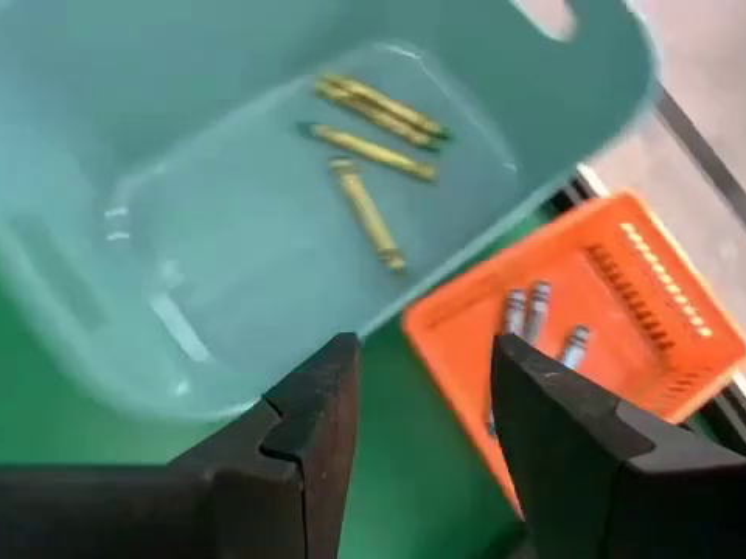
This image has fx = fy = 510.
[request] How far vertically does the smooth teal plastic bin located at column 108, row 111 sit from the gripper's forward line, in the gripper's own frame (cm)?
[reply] Up by 4.4 cm
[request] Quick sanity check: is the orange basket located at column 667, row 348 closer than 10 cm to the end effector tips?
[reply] No
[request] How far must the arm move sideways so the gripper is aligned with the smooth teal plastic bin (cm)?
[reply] Left by 15.3 cm
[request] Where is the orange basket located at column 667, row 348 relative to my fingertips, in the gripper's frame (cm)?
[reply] Right by 15.5 cm, down by 9.0 cm, forward by 16.9 cm
